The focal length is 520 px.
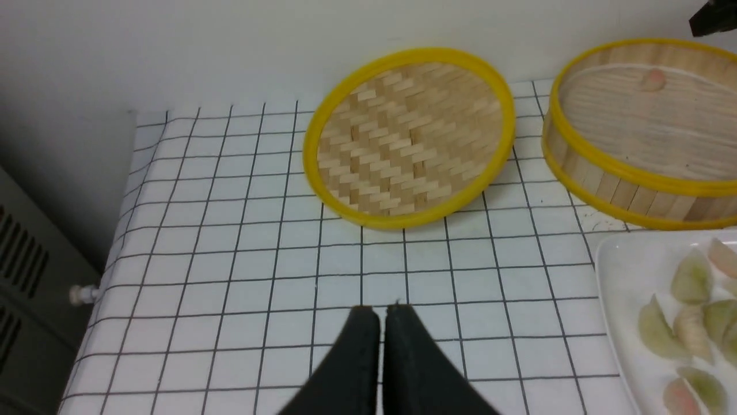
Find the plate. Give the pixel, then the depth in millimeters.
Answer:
(619, 270), 519 millimeters

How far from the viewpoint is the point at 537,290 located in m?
0.53

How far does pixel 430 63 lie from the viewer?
0.67m

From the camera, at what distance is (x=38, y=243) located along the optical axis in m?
0.70

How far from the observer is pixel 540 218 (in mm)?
585

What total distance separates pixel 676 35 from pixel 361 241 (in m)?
0.50

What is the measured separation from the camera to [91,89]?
733 mm

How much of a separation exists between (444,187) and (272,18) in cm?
30.7

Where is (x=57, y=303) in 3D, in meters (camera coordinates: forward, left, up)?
(0.737, 0.443, -0.126)

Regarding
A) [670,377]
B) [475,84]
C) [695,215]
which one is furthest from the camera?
[475,84]

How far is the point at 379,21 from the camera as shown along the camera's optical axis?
663 millimetres

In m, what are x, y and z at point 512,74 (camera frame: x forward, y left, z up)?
(0.732, -0.198, 0.197)

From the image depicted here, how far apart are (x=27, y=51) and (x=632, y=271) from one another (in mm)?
774

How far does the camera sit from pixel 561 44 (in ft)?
2.28

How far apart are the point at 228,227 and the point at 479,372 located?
32.8 centimetres

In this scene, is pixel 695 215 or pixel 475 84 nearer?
pixel 695 215

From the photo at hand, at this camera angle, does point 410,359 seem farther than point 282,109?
No

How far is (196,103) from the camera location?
2.507 feet
